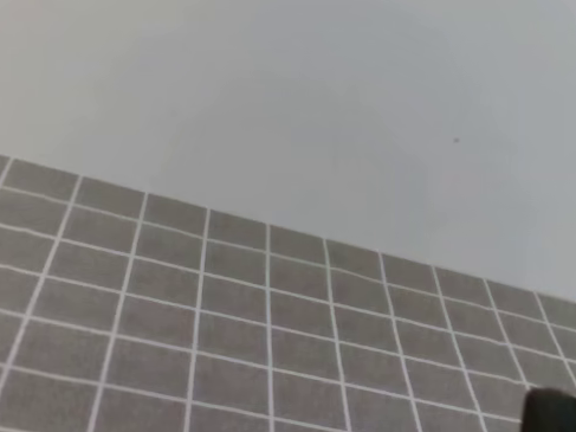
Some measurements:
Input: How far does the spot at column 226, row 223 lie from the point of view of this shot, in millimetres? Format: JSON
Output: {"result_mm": 574}
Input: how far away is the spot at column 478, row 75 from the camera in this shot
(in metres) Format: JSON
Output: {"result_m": 0.535}
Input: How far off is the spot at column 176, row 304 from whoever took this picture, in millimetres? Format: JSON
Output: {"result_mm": 475}
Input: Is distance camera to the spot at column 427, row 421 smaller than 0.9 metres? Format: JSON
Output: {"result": true}
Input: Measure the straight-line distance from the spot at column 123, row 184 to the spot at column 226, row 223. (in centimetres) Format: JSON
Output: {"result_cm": 8.6}
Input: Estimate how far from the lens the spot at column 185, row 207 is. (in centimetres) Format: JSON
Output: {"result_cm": 56.9}
